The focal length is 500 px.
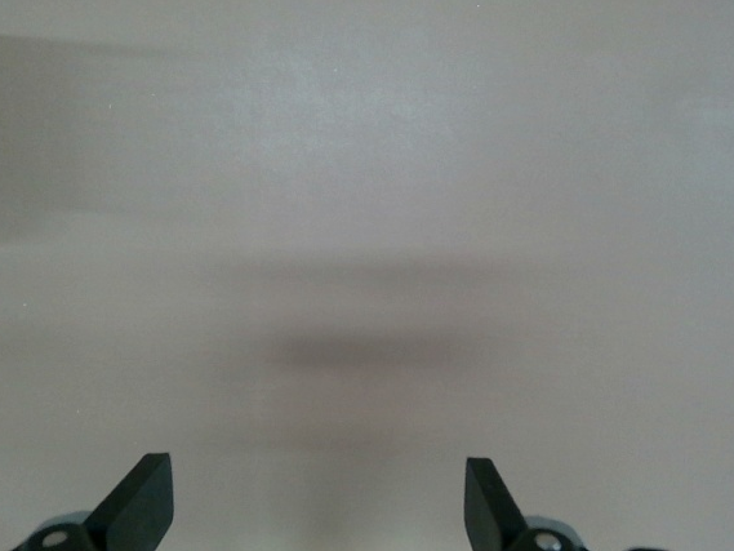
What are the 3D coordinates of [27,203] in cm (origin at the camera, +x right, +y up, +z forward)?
(-37.5, 8.0, 54.0)

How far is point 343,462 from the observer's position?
614 millimetres

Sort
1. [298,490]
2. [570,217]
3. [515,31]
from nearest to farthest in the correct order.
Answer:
[515,31]
[570,217]
[298,490]

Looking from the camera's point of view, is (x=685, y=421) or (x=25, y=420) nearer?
(x=25, y=420)

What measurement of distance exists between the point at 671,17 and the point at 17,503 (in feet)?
3.100

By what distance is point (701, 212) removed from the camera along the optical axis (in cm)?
57.5

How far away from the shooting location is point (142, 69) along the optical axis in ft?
1.709

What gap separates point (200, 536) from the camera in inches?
24.54

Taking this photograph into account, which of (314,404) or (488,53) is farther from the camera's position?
(314,404)

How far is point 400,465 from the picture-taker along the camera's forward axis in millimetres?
617

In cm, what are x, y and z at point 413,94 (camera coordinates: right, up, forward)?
(4.9, 19.3, 53.8)

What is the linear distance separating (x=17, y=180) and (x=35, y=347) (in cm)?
19.2

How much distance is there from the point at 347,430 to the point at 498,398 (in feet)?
0.616

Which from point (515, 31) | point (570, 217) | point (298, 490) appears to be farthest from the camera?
point (298, 490)

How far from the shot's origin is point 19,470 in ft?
1.956

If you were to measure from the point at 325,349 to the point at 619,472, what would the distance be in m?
0.408

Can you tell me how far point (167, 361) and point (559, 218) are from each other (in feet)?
1.583

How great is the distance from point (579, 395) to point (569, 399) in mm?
13

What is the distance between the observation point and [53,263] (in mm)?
553

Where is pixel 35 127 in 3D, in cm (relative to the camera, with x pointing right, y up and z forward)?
(-35.5, 15.9, 52.6)

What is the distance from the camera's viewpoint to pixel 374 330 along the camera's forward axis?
584mm

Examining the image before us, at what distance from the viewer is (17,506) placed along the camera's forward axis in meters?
0.604

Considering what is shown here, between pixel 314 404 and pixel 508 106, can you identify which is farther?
pixel 314 404
